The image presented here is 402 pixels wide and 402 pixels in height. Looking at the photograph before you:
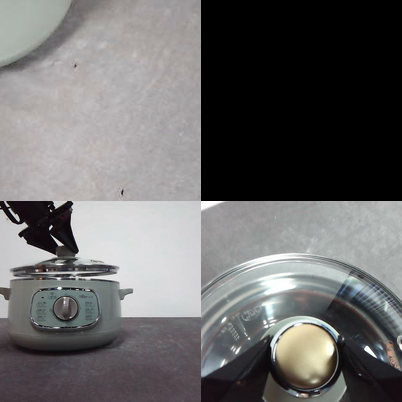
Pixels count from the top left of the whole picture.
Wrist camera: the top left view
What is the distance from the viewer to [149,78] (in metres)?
0.48

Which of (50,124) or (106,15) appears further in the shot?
(106,15)

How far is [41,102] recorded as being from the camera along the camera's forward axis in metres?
0.47

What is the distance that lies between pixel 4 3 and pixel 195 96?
0.722ft

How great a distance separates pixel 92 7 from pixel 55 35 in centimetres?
6.0

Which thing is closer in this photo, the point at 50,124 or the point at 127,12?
the point at 50,124

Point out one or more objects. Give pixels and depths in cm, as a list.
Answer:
- table [191, 87]: 47.3 cm

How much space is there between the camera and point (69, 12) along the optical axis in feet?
1.77

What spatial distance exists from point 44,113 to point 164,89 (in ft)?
0.43

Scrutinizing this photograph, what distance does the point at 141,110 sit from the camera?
46.2 cm

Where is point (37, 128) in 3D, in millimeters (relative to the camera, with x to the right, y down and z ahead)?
(-68, 30, 457)

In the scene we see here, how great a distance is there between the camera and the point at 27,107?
47.1 cm

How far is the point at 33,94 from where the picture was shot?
480 millimetres

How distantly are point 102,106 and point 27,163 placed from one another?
10.2cm

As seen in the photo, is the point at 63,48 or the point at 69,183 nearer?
the point at 69,183

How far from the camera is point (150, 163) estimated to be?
1.409ft

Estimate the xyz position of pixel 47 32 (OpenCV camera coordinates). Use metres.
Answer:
(-0.061, -0.078, 0.488)

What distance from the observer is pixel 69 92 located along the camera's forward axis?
0.48 metres
